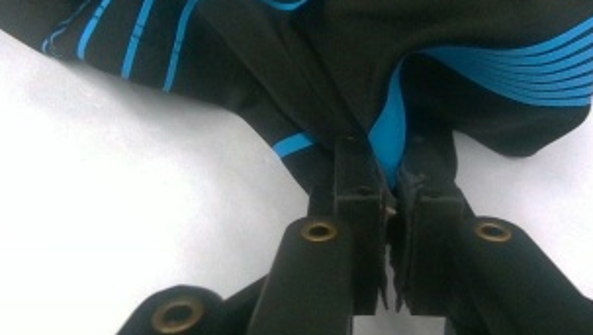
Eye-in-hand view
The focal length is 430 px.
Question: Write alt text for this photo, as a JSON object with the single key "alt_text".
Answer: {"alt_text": "Wrist-camera view of a black robot gripper at a piece of black fabric with bright blue stripes, on a white surface."}

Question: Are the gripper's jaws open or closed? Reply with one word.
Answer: Closed

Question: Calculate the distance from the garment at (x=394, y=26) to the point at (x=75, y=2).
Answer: About 3.0 inches apart.

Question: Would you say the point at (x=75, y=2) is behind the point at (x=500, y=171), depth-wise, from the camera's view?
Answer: no

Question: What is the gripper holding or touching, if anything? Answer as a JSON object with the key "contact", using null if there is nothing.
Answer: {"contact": "black fabric with blue stripes"}

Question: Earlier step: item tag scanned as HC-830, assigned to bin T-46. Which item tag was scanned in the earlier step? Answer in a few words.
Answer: Item tag HC-830

